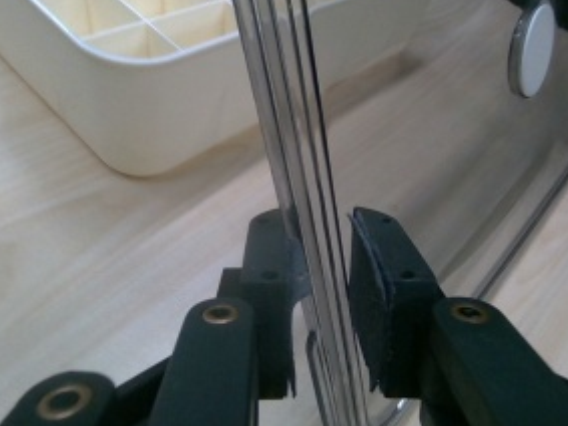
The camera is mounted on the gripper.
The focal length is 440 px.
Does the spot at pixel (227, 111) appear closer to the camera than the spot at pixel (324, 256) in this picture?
no
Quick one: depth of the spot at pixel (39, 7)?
0.177 meters
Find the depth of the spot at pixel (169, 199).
0.229 meters
